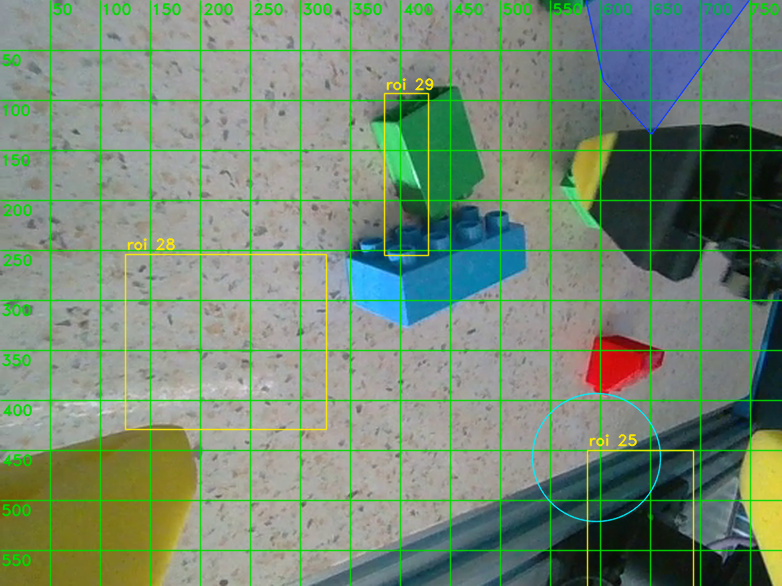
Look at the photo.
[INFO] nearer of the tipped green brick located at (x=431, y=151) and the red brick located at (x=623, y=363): The tipped green brick
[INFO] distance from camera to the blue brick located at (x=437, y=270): 8 inches
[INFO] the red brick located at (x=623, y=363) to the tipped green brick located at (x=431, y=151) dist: 8 inches
